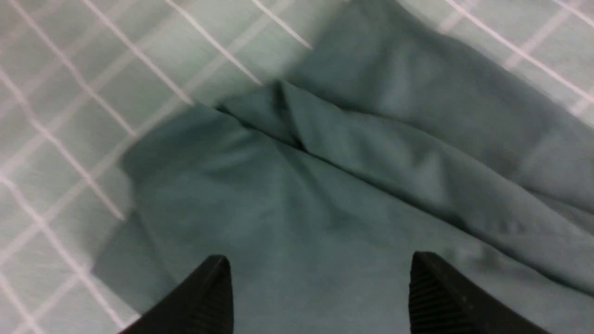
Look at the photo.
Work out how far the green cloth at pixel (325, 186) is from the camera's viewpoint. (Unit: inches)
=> approximately 9.8 in
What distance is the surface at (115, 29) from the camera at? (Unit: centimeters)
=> approximately 31.2 cm
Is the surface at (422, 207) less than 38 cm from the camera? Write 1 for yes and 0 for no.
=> 1
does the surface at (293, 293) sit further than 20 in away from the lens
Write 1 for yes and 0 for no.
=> 0
